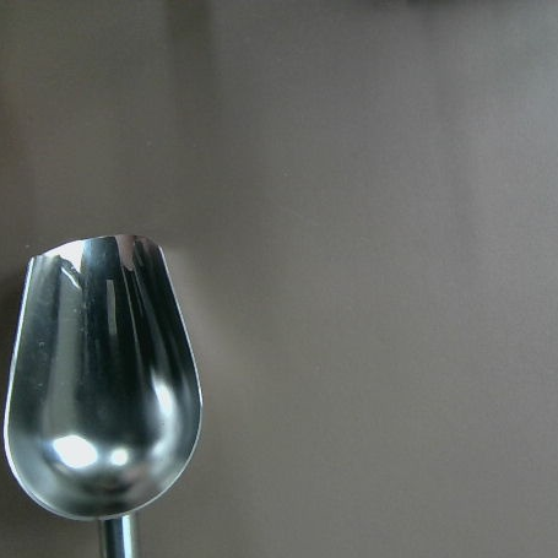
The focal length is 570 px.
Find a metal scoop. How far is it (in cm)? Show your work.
Location: (103, 411)
Edge pixels: (90, 519), (124, 235)
Size in the image = sqrt((124 - 90)**2 + (519 - 235)**2) = 286 px
Real size ~ 14.9 cm
Depth = focal length * real size / size in the image = 570 * 14.9 / 286 = 29.7 cm
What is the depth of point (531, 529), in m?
0.342
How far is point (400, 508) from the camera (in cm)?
33.6
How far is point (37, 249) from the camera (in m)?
0.323
